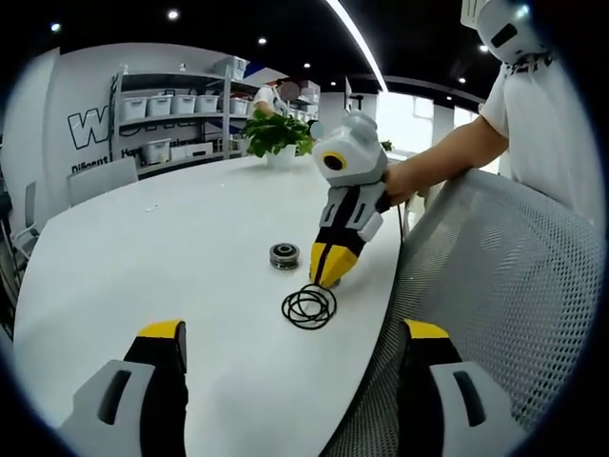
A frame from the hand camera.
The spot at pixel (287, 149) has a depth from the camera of 0.909 metres.
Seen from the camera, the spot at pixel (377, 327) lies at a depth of 0.185 metres.
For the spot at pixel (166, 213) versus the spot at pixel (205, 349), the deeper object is the spot at pixel (166, 213).
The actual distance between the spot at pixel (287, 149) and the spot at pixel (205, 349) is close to 0.911 metres.
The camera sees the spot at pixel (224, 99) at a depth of 2.068 metres.
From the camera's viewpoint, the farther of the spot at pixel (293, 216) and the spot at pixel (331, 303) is the spot at pixel (293, 216).
